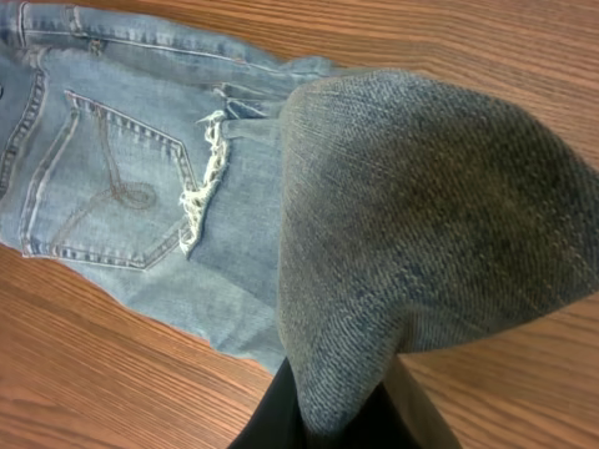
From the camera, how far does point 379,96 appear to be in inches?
2.89

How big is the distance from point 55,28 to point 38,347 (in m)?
0.29

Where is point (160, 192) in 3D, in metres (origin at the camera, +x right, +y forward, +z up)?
(-0.112, 0.337, 0.026)

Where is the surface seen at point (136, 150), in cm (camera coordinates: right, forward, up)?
(-13.4, 34.4, 6.2)

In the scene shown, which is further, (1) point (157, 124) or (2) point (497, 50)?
(1) point (157, 124)

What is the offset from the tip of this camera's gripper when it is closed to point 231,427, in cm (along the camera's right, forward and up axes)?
(-6.1, 24.1, -13.2)

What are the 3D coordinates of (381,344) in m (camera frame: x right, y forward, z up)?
(0.014, 0.070, -0.021)

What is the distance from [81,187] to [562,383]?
400 millimetres

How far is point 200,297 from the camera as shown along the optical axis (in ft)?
1.06

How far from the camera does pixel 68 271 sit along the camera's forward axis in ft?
1.27

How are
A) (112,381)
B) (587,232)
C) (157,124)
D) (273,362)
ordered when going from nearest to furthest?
(587,232)
(273,362)
(157,124)
(112,381)

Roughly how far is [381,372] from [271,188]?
0.24m

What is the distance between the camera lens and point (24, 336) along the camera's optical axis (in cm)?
40.5

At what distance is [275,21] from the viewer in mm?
318

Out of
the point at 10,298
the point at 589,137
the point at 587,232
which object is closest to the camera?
the point at 587,232

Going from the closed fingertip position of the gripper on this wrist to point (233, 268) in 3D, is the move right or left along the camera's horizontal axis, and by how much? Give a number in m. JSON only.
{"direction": "left", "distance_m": 0.056}

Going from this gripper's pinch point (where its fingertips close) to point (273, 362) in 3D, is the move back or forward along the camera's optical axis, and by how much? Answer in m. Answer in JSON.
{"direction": "forward", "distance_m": 0.215}

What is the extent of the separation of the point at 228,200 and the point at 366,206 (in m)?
0.25

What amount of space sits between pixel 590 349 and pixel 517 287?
248 millimetres

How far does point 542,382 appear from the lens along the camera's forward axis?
0.853 feet

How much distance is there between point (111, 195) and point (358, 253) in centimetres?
32.6

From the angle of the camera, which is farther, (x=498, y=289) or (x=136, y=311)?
(x=136, y=311)

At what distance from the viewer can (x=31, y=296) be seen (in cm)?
40.1

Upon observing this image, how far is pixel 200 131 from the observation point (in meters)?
0.32

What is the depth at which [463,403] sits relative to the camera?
0.28 metres

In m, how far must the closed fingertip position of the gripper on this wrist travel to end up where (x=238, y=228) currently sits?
0.23

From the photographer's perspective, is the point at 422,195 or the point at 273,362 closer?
the point at 422,195
